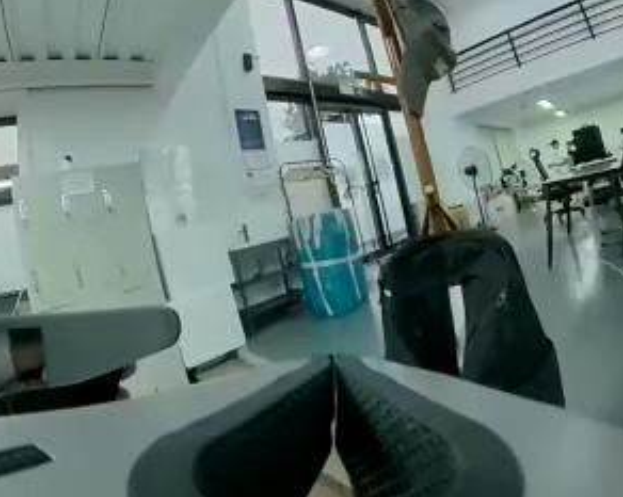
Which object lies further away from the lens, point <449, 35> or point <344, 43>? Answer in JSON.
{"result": "point <344, 43>"}
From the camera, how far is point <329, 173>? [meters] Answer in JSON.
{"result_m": 4.06}
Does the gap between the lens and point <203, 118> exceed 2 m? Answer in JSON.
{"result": true}
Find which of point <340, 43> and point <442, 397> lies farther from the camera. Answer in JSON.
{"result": "point <340, 43>"}
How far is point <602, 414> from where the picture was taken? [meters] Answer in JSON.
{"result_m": 0.83}
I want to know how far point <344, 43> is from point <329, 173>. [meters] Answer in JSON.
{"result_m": 2.47}
